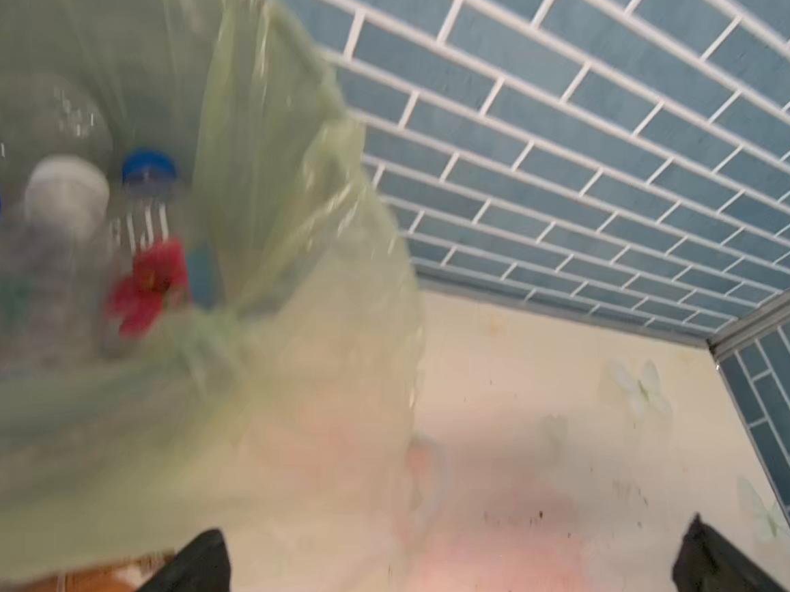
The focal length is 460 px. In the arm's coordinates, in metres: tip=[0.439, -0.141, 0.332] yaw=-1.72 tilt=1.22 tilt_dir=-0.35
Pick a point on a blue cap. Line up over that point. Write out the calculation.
Blue cap: pixel (143, 162)
Going straight down, the gripper lands: below the image
Offset right in the image ≈ -0.134 m
Offset up in the image ≈ 0.224 m
Image right, in the arm's axes = (cos(yaw), sin(yaw)) = (cos(-1.72), sin(-1.72)) = (-0.149, -0.989)
Image up, in the arm's axes = (-sin(yaw), cos(yaw)) = (0.989, -0.149)
Move = offset right × image right + offset up × image up = -0.134 × (-0.149, -0.989) + 0.224 × (0.989, -0.149) = (0.242, 0.099) m
Target = tip + move = (0.439, -0.141) + (0.242, 0.099) = (0.681, -0.042) m
Length of the move = √(0.242² + 0.099²) = 0.261 m
Lined up before the move (within 0.02 m)? 0.261 ≥ 0.02, so no
